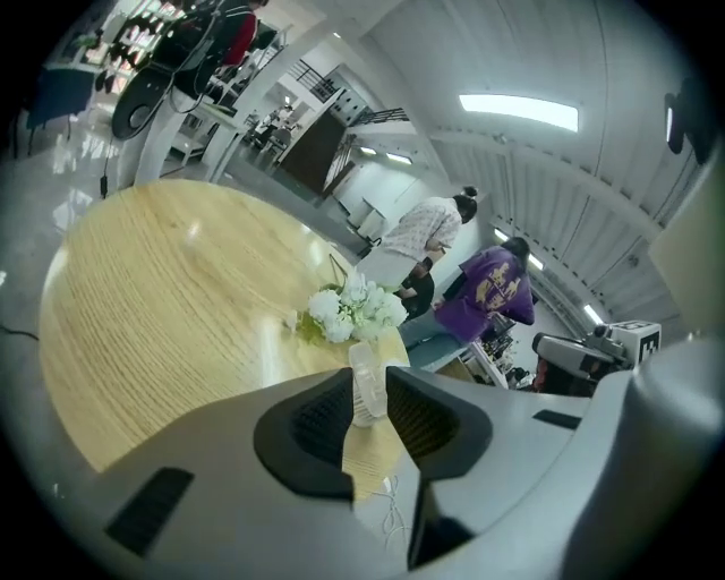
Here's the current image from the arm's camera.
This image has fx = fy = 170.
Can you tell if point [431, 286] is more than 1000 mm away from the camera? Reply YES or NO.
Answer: YES
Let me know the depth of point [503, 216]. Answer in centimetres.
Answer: 297.7 cm
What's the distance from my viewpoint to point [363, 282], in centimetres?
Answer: 26.6 cm
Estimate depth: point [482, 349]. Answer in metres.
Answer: 1.556 m
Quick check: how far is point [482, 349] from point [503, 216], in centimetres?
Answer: 316.4 cm
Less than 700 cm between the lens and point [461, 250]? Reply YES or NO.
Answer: YES
